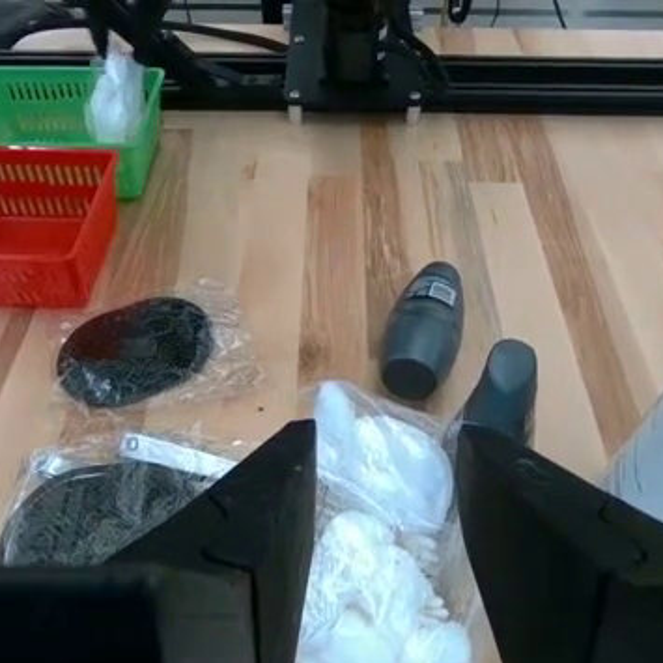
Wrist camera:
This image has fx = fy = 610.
If the camera swivels sideways, in which direction, left or right, does the green tray seen at (19, 103) get centred before it is lost? left
A person stands in front of the camera, facing it. Which of their hands, left or right, is farther from the white puffy packet seen at (114, 111)? left
